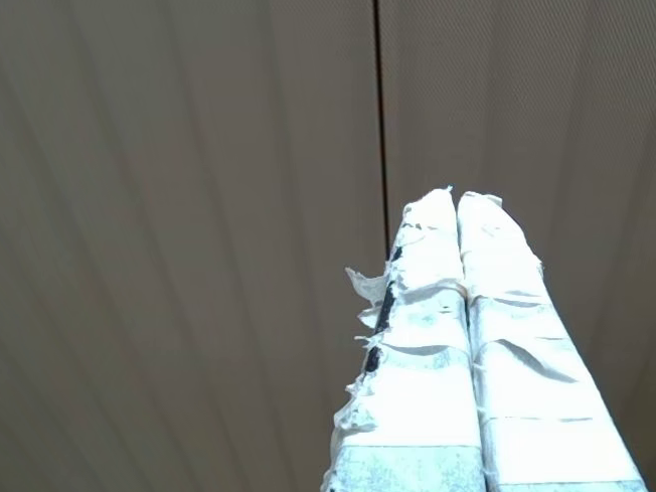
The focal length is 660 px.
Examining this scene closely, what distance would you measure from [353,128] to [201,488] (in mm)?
436

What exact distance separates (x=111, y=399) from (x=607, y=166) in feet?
1.344

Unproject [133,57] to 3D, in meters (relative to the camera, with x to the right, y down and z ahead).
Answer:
(-0.093, -0.091, 0.330)

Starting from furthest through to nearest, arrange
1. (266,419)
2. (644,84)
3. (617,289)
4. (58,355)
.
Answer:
(266,419)
(58,355)
(617,289)
(644,84)

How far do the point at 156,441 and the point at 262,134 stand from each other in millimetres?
337

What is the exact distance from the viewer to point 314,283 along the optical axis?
0.434 m

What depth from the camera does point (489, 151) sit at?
0.355 meters

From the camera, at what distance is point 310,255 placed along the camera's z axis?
416 millimetres

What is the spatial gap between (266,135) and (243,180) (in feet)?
0.113

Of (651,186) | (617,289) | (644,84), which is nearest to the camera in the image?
(644,84)

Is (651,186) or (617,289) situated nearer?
(651,186)

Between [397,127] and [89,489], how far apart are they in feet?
1.615

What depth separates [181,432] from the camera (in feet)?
1.856

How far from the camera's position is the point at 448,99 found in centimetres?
33.4

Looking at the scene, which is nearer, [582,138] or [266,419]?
[582,138]

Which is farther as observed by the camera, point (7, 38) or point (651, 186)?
point (651, 186)

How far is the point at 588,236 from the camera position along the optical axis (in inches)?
15.56

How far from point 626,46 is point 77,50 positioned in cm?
26.7

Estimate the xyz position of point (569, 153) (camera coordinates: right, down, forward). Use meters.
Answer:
(0.135, -0.052, 0.353)

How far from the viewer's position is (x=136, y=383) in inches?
20.43

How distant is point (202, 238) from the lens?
41.1 centimetres

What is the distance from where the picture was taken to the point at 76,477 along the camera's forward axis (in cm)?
62.7

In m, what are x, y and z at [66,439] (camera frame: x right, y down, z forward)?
(-0.220, 0.165, 0.579)
